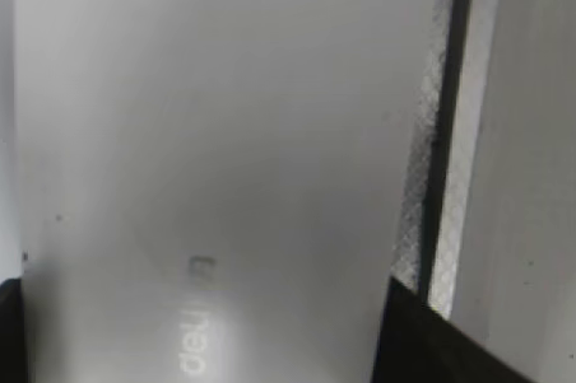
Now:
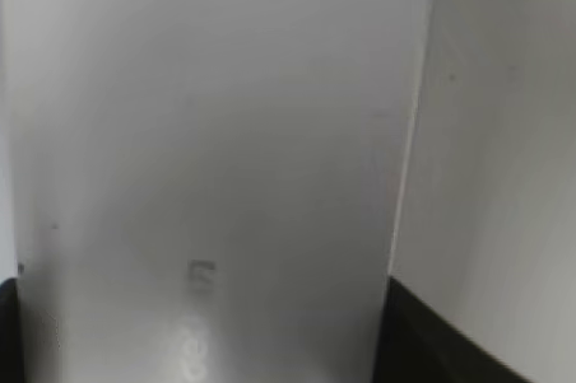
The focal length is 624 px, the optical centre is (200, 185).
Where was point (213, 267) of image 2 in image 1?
moved
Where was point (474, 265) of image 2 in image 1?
out of view
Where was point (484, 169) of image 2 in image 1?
out of view
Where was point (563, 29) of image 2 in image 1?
out of view
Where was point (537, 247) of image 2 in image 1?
out of view
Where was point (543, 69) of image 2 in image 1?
out of view
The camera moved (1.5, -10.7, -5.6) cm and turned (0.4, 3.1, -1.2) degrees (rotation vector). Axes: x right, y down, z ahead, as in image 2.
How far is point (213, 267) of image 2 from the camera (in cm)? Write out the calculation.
Same point in image 1: it moved, so can't triangulate
Depth ≈ 9.8 cm
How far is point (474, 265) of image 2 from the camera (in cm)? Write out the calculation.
Same point in image 1: out of view, so can't triangulate
Depth ≈ 16.1 cm
